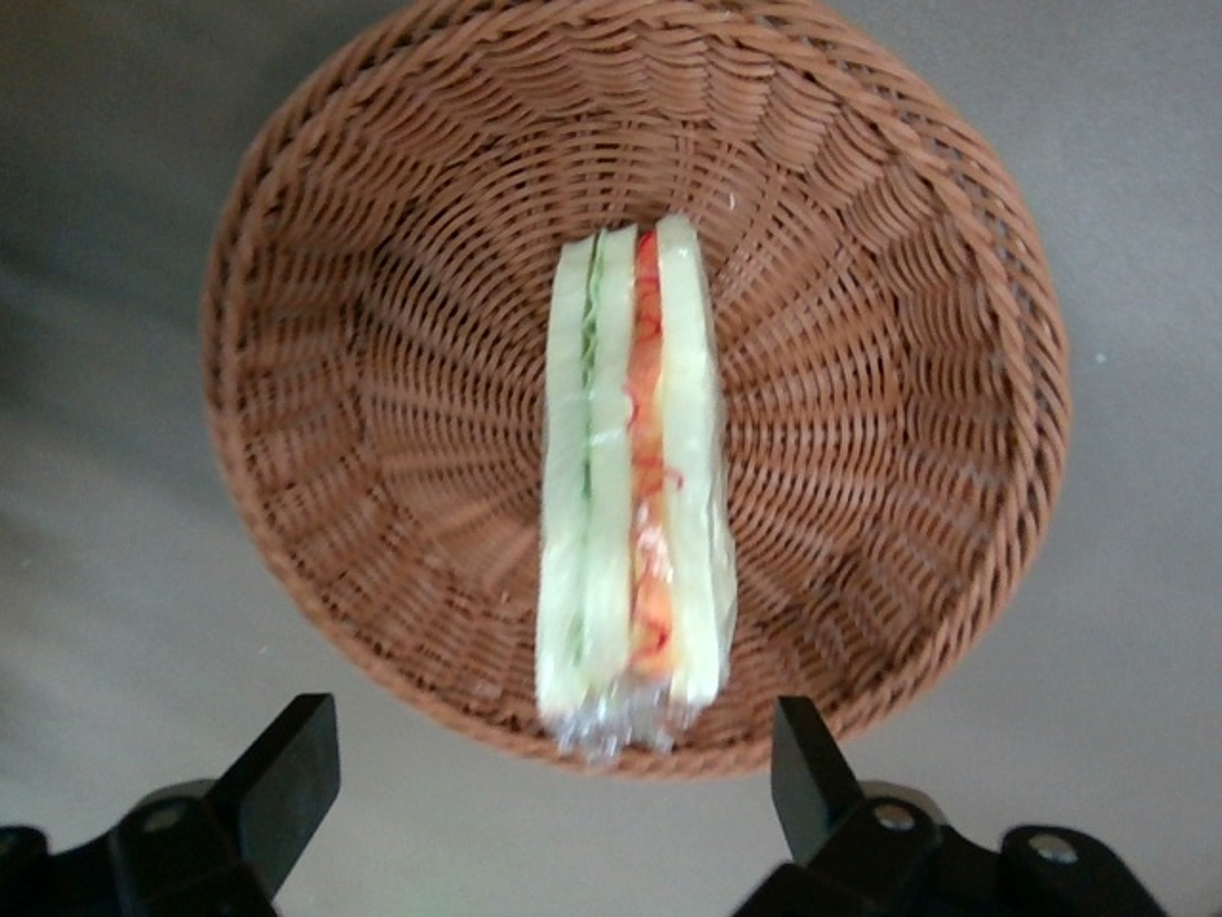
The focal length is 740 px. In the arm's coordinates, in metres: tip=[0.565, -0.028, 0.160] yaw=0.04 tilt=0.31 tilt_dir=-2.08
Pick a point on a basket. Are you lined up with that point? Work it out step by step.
Basket: at (344, 230)
Spot straight below the gripper: (595, 597)
Error right in the image ≈ -0.106 m
Error up in the image ≈ 0.085 m
Image right, in the arm's axes = (cos(yaw), sin(yaw)) = (cos(0.04), sin(0.04)) = (0.999, 0.040)
Image up, in the arm's axes = (-sin(yaw), cos(yaw)) = (-0.040, 0.999)
Move = error right × image right + error up × image up = -0.106 × (0.999, 0.040) + 0.085 × (-0.040, 0.999) = (-0.109, 0.081) m
Goal = tip + move = (0.565, -0.028) + (-0.109, 0.081) = (0.456, 0.053) m
Length of the move = √((-0.109)² + 0.081²) = 0.136 m
Lined up (within 0.02 m)? 0.136 ≥ 0.02, so no
